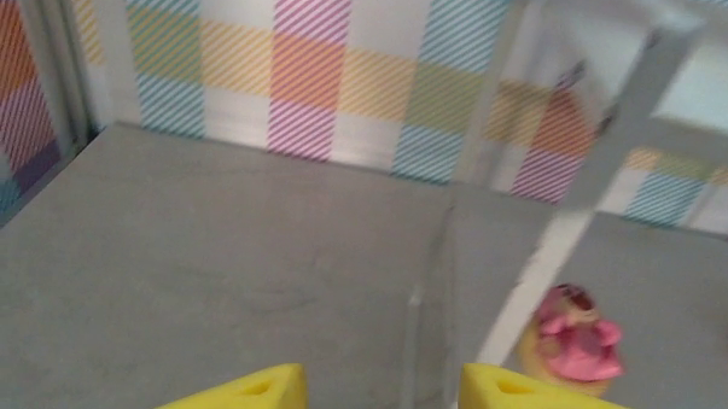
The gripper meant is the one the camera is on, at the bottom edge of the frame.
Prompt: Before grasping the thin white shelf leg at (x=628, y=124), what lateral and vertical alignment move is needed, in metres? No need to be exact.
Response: It needs 0.07 meters to the right and 0.04 meters up.

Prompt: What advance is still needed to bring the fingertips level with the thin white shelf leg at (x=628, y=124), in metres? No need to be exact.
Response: 0.06 meters along the approach axis.

